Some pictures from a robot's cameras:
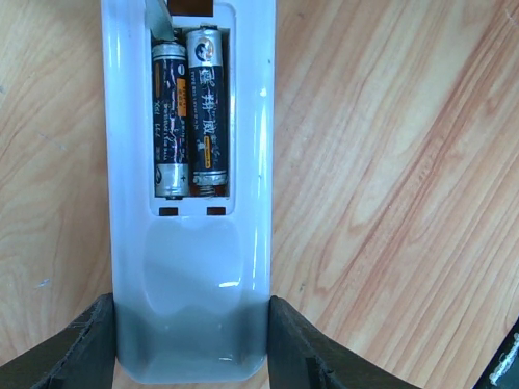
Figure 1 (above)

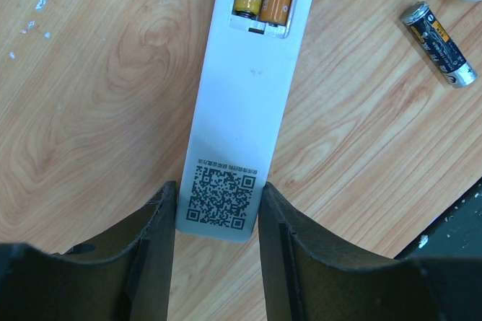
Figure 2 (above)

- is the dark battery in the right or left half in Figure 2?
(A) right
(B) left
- (A)
